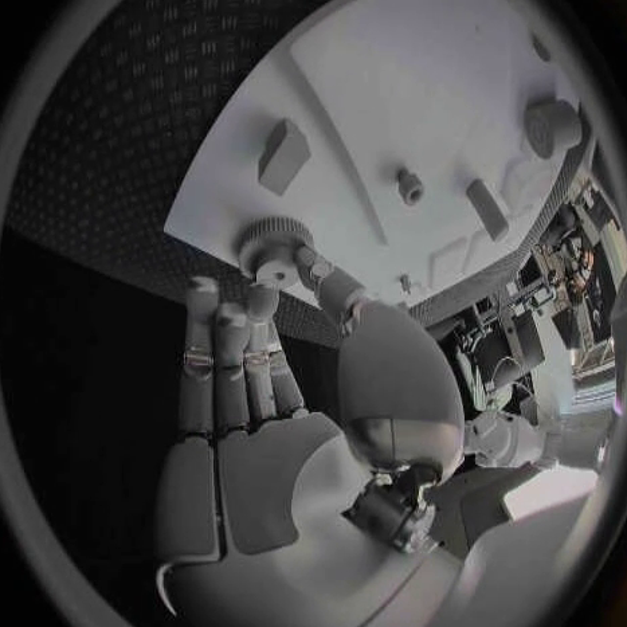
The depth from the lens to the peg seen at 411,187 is 3 inches.
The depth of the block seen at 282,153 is 2 inches.
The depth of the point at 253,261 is 5 inches.
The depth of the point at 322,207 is 5 inches.
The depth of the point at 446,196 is 4 inches.
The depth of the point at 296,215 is 5 inches.
